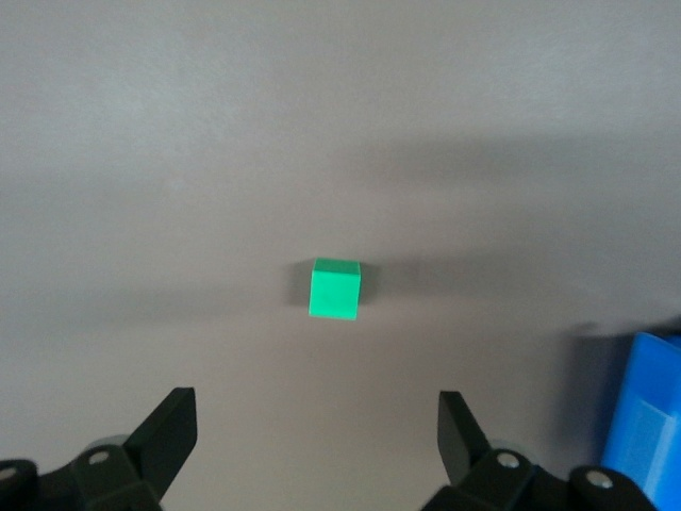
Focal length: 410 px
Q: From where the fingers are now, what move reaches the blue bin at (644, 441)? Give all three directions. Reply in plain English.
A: That's 23.6 cm to the right, 8.6 cm down and 13.7 cm forward.
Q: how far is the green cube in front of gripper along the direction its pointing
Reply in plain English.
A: Estimated 13.2 cm.
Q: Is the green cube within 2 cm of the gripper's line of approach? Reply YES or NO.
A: NO
